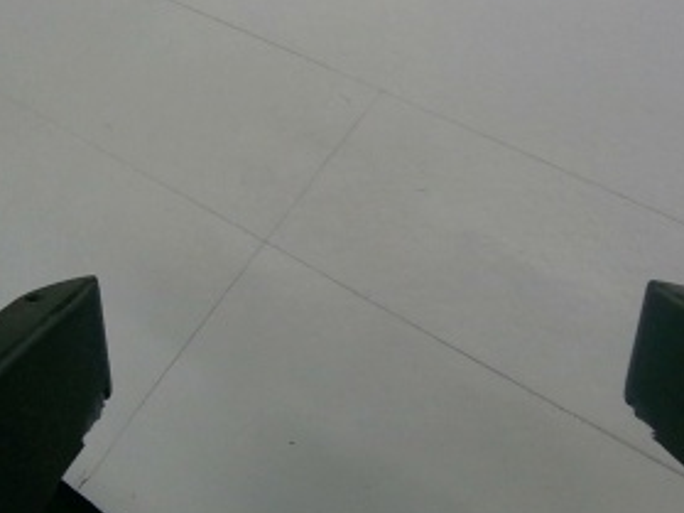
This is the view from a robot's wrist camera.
- the point at [552, 25] depth (from camera): 10.5 inches.
- the point at [140, 401] vs the point at [104, 47] nearer camera: The point at [140, 401].
- dist the point at [104, 47] to the point at [672, 50]: 10.8 inches.
- the point at [251, 320]/the point at [3, 504] farther from lens: The point at [251, 320].
